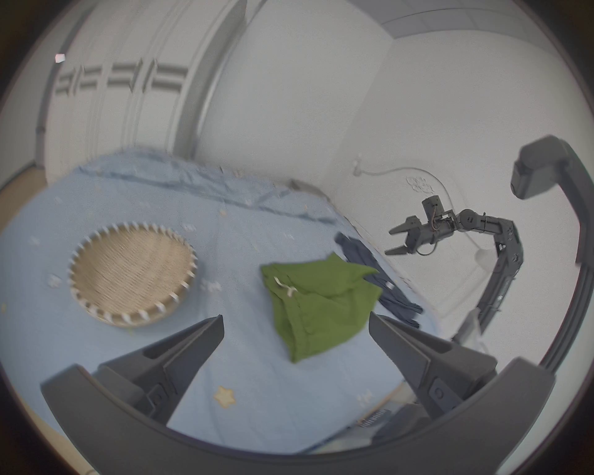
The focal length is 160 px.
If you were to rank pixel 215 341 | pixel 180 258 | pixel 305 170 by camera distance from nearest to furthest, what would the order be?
pixel 215 341, pixel 180 258, pixel 305 170

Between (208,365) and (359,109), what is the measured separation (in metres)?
2.263

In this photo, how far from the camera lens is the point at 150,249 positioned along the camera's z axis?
32.7 centimetres

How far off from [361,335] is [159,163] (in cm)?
113.1

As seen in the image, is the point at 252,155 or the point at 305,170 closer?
the point at 252,155

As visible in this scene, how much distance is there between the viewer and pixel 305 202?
102.8cm

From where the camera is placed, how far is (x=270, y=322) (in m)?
0.351

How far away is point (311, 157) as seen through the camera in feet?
5.956

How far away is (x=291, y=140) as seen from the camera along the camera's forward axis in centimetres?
162.4

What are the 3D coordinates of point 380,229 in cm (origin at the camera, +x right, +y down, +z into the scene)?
(62.6, -5.8, 111.8)

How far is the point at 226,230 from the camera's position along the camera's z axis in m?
0.555

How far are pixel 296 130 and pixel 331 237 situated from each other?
1.359m

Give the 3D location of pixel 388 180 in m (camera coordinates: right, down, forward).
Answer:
(0.706, -0.444, 1.103)

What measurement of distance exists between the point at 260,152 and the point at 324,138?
0.780 metres

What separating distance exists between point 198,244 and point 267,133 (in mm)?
1549

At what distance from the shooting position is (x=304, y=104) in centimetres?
142.5

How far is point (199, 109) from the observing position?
1.122 m

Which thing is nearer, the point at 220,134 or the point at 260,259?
the point at 260,259

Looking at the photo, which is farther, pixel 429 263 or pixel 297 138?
pixel 297 138

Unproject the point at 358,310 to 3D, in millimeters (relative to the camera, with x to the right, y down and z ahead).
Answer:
(209, 245, 495)

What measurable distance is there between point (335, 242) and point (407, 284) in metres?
0.547

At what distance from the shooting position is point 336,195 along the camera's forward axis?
1614 millimetres

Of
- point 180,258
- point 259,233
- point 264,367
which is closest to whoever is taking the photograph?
point 264,367
